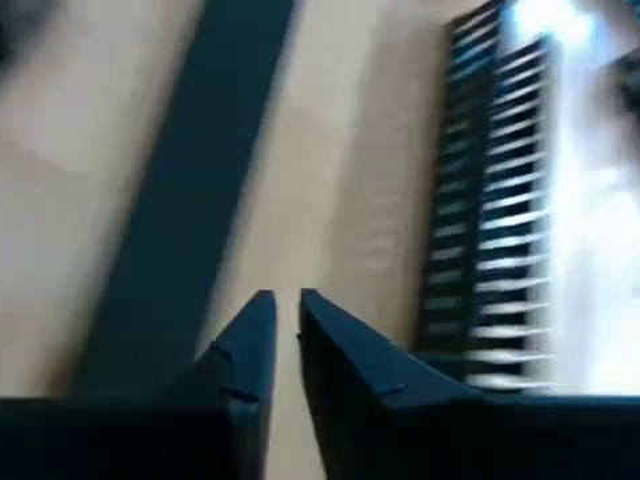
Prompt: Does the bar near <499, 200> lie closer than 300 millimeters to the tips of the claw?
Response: Yes.

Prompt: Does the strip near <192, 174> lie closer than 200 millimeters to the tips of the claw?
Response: Yes.

